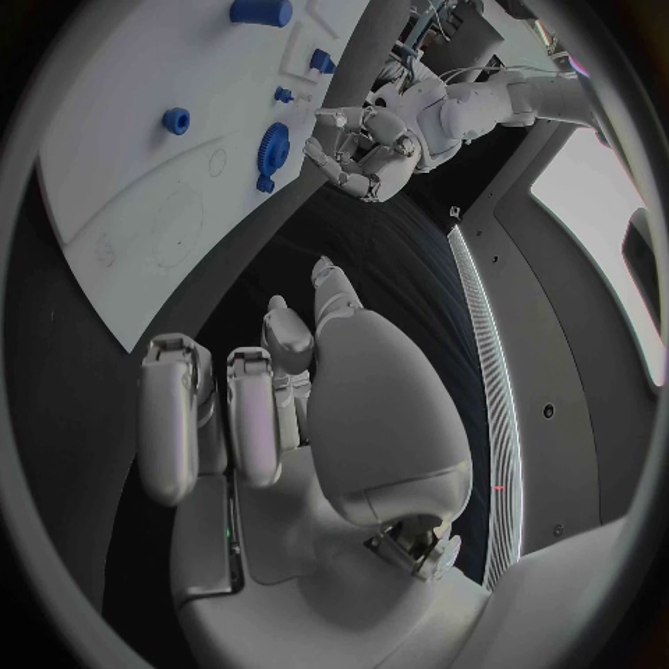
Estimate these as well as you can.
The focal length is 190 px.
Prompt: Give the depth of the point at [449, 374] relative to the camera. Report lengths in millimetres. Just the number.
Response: 531

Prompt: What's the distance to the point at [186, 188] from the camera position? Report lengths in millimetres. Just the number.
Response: 116

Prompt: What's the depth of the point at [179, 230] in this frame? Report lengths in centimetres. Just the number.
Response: 13.1

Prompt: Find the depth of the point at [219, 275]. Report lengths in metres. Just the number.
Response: 0.263

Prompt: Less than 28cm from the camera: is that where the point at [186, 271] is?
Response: yes

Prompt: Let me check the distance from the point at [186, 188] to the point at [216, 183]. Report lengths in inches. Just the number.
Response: 1.5

